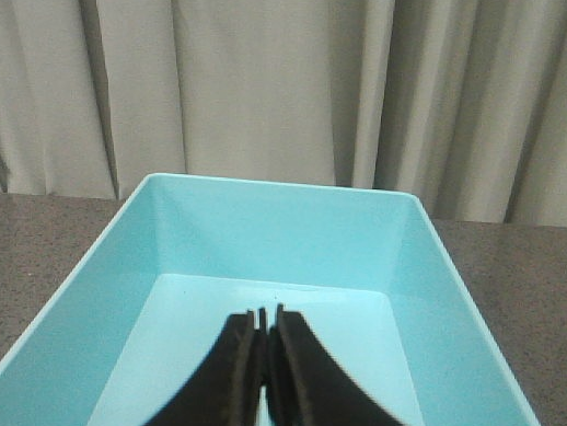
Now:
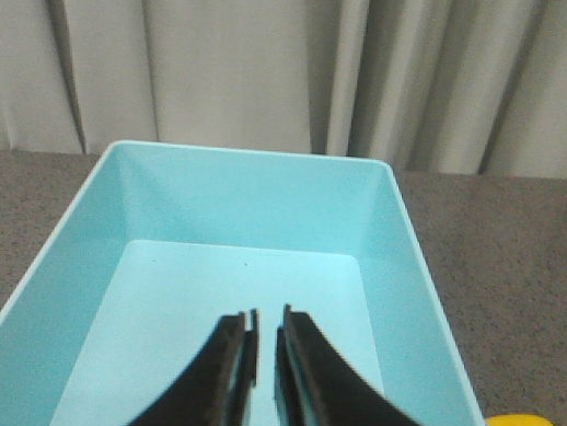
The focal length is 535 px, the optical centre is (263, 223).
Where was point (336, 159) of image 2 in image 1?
[364, 191]
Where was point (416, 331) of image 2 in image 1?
[456, 348]
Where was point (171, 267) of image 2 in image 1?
[201, 299]
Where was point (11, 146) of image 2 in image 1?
[48, 191]
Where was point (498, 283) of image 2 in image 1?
[534, 321]
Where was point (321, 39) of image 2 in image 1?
[346, 91]
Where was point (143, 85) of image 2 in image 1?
[177, 133]
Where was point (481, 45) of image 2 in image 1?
[501, 96]
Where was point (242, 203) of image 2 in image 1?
[272, 236]
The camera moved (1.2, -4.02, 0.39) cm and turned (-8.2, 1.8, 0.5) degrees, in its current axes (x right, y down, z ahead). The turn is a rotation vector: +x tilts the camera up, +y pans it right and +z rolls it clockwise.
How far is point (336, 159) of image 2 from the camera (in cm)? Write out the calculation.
Same point in image 1: (364, 191)
Lens distortion: small
Without the rotation = (364, 191) rotated by (8.2, -1.8, -0.5) degrees = (348, 113)
Disparity in y = 113 - 159 = -46 px
Pixels from centre = 113 - 223 = -110 px
Depth = (focal length * move down - pixels from centre * move ahead) / disparity = (535 * (-4.02) - (-110) * 0.39) / (-46) = (-2150.7 - (-42.9)) / (-46) = -2107.8 / (-46) = 45.8 cm
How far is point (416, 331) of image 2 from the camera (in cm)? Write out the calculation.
Same point in image 1: (456, 348)
Lens distortion: small
Without the rotation = (456, 348) rotated by (8.2, -1.8, -0.5) degrees = (434, 267)
Disparity in y = 267 - 331 = -64 px
Pixels from centre = 267 - 223 = 44 px
Depth = (focal length * move down - pixels from centre * move ahead) / disparity = (535 * (-4.02) - 44 * 0.39) / (-64) = (-2150.7 - 17.16) / (-64) = -2167.86 / (-64) = 33.9 cm
